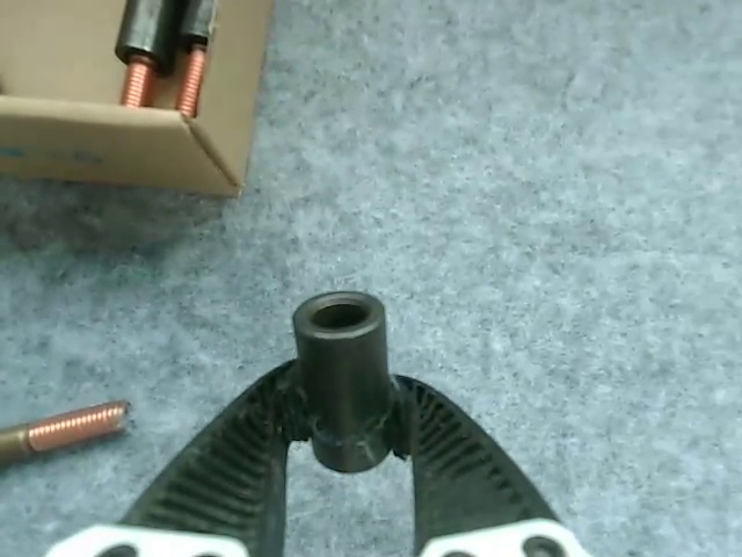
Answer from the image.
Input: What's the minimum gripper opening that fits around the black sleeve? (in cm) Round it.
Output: 2 cm
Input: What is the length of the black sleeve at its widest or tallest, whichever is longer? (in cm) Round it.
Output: 4 cm
